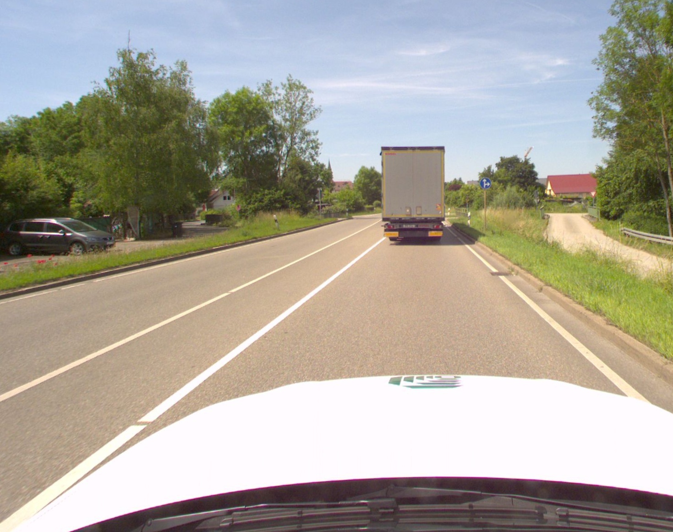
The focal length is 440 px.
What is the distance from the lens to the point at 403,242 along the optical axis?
62.7ft

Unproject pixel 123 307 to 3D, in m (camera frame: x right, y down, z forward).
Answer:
(-3.24, 0.59, 7.92)

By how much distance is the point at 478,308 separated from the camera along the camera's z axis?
21.3 ft

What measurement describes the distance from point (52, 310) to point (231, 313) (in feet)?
9.93

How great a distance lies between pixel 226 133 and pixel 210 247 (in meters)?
29.4

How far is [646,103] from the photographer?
62.2 feet

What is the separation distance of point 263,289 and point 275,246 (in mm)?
10247

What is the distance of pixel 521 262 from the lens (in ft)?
32.5

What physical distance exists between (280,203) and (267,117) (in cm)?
896

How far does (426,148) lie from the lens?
16643 mm

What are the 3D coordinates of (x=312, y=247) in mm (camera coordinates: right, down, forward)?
(-819, -772, 18128)

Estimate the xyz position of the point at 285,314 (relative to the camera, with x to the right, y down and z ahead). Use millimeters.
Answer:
(-668, 659, 6811)

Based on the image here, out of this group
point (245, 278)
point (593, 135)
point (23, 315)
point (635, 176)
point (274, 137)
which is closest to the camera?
point (23, 315)

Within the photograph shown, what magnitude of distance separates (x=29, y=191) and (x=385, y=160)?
18754mm

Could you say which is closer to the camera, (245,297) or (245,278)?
(245,297)

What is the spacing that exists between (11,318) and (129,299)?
149 centimetres

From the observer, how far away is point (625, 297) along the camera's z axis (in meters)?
5.53

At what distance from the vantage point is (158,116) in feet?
106

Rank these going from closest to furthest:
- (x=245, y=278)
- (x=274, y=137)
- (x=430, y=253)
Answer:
(x=245, y=278), (x=430, y=253), (x=274, y=137)

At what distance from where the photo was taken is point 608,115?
19.4 meters

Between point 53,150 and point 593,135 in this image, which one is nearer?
point 593,135

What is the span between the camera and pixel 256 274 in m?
11.1

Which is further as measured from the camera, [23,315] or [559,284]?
[23,315]
